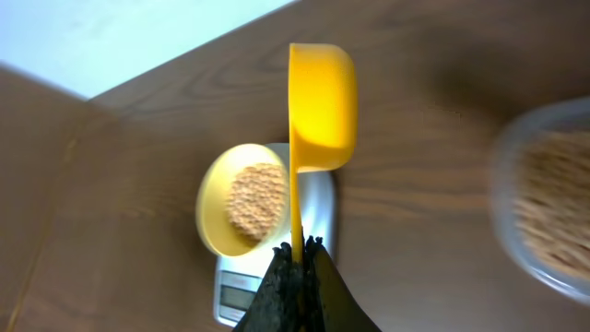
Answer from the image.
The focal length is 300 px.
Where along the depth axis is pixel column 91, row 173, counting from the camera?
Roughly 738mm
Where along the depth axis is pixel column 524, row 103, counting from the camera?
Roughly 263mm
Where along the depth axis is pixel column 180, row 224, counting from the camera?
Roughly 484mm
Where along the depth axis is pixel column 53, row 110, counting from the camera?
Roughly 837mm
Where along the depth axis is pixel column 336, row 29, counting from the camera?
Roughly 415mm
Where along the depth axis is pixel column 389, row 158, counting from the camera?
Roughly 319mm
